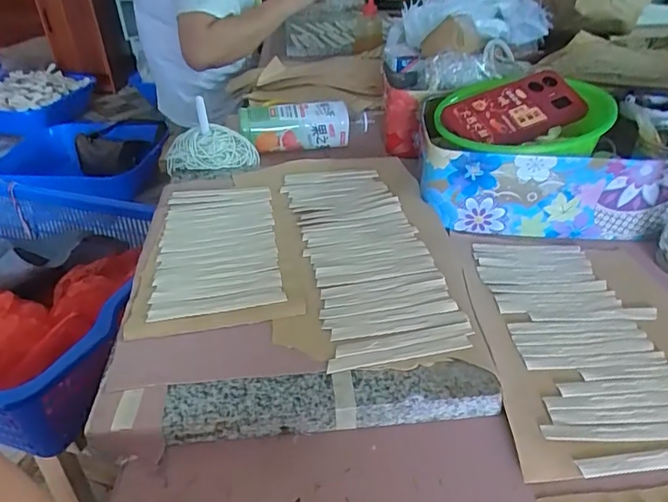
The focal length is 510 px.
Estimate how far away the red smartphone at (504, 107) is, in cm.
60.7
